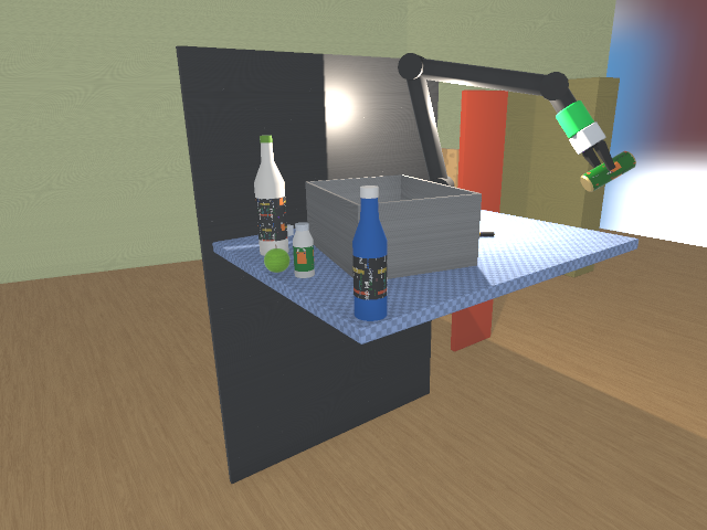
Camera-to-can @ [605, 175] range? Answer in feet. Answer: Approx. 4.2 ft.
How much extra distance from the camera does the point at [308, 205] have compared with the point at [446, 224]? Answer in feet. Answer: Approx. 0.9 ft.
Looking at this photo, is the point at [284, 211] or the point at [488, 151] farther from where the picture was taken? Answer: The point at [488, 151].
Let me know whether the bottle @ [270, 201] is farther from the camera than 2 ft. Write 1 for yes and 0 for no. Answer: 1
Along the viewing direction, how far away is the point at [472, 244]? Answer in feet. Answer: Approx. 3.6 ft.
